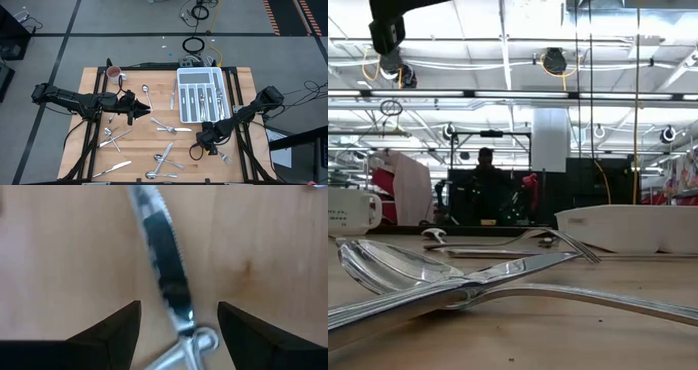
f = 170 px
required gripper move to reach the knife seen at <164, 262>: Left: 0.010 meters; up: 0.028 meters; forward: 0.007 meters
